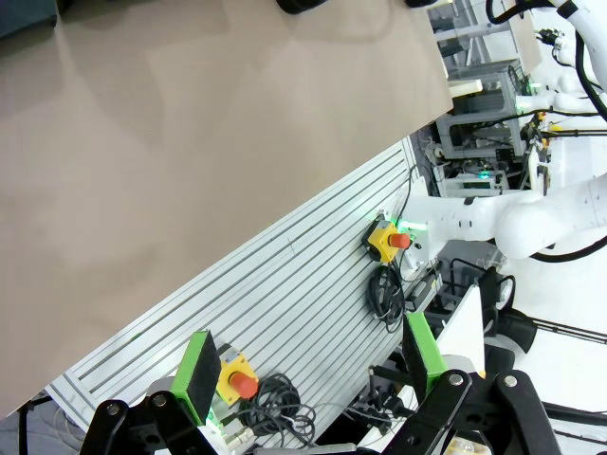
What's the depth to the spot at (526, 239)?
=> 646mm.
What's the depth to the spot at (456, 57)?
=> 2440mm.
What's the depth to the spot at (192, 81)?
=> 387mm.
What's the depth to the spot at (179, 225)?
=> 397mm.
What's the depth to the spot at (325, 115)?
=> 547mm.
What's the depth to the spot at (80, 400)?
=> 422mm.
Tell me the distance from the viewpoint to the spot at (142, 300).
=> 370mm.
